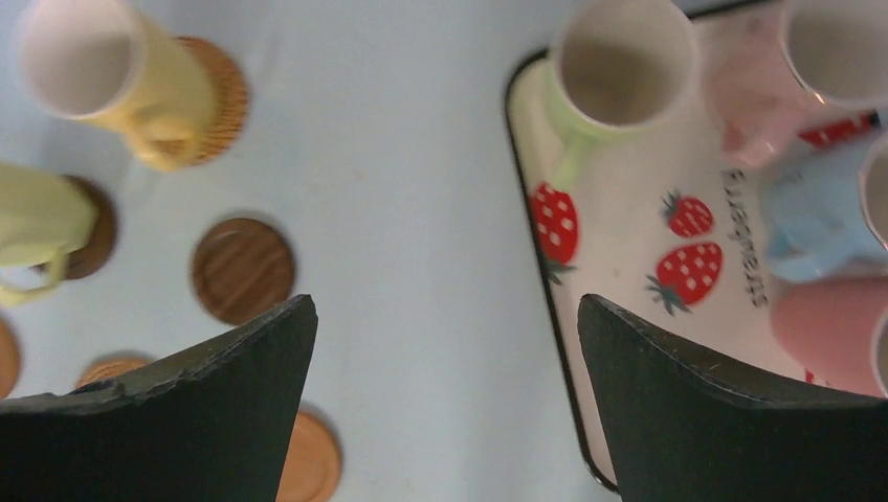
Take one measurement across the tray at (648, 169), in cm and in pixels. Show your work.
Actual span ~ 17.6 cm
Opposite edges: (543, 282), (759, 215)
Apparent span = sqrt((759 - 543)**2 + (282 - 215)**2) = 226 px
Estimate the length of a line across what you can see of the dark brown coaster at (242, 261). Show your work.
Actual span ~ 9.0 cm
Opposite edges: (196, 294), (286, 241)
Apparent span = sqrt((286 - 196)**2 + (294 - 241)**2) = 104 px
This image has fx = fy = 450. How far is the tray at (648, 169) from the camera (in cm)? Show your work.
Distance = focal length * actual span / apparent span = 450 * 17.6 / 226 = 35.0 cm
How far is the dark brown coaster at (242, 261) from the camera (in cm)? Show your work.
Distance = focal length * actual span / apparent span = 450 * 9.0 / 104 = 38.9 cm
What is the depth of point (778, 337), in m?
0.340
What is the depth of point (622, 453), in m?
0.113
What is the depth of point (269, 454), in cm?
11.1
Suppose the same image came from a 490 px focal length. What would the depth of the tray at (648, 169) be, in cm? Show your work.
Distance = focal length * actual span / apparent span = 490 * 17.6 / 226 = 38.2 cm
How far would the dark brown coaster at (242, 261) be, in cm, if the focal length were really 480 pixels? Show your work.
Distance = focal length * actual span / apparent span = 480 * 9.0 / 104 = 41.5 cm
